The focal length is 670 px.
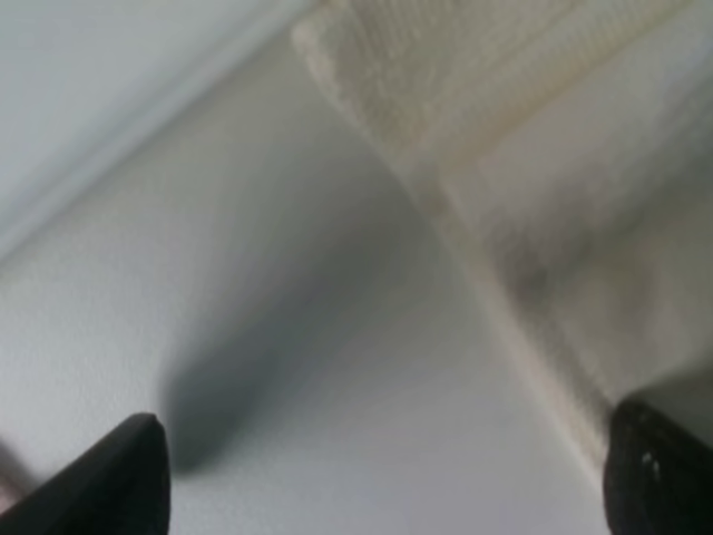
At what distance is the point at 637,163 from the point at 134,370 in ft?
0.291

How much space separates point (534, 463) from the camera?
0.124m

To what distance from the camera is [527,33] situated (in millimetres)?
98

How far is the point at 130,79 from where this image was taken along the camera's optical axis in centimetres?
10.1

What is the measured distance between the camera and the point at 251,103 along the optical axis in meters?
0.103

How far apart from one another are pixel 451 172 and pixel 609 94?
0.083ft

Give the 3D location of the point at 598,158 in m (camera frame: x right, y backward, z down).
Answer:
(0.036, -0.103, -0.017)

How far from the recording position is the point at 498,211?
10.6cm

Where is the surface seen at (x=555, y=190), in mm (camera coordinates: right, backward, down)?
(30, -105, -13)

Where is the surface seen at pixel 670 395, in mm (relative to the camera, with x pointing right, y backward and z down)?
(52, -116, 21)

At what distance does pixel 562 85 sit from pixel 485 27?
1.4cm

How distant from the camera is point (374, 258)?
0.111 meters

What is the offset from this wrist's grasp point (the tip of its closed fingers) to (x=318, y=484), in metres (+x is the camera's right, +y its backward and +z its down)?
(-0.012, -0.001, 0.009)

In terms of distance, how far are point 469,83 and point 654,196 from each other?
1.33 inches

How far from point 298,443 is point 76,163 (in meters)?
0.060

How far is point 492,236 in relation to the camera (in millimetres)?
108

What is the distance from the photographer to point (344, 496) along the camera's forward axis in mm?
125

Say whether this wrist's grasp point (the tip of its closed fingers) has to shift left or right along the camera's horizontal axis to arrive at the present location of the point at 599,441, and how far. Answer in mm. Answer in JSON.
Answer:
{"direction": "right", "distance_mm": 38}

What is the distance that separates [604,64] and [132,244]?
78 millimetres

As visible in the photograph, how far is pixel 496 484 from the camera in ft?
0.410

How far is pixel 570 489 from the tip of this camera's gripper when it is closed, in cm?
3.6
